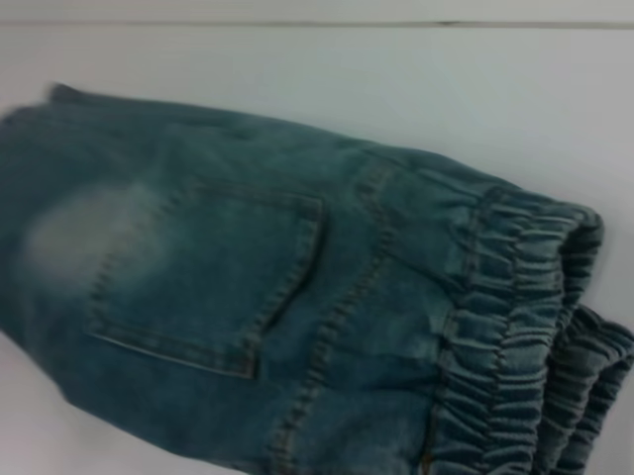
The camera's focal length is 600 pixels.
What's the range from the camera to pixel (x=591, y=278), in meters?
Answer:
Around 0.288 meters.
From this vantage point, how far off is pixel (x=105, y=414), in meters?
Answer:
Around 0.346 meters.
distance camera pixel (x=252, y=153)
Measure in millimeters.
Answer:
Around 363 millimeters.
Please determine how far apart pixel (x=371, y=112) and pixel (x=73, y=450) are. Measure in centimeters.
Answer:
Around 28.2 centimeters.
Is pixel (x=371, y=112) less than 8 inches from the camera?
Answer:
No.
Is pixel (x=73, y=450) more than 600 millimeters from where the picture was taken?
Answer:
No.
